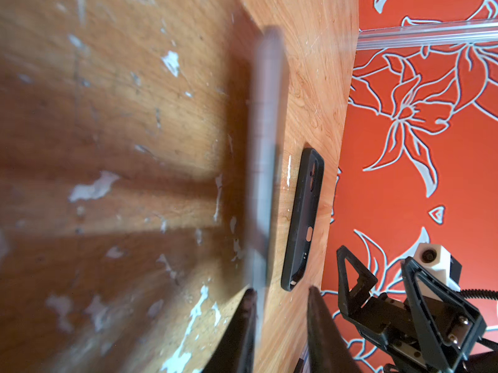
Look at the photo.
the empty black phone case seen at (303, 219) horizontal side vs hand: Right.
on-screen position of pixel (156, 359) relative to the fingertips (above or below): Below.
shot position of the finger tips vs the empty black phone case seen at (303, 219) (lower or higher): Lower.
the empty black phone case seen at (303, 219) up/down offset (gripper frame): Down 6 cm.
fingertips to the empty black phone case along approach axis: 13 cm.
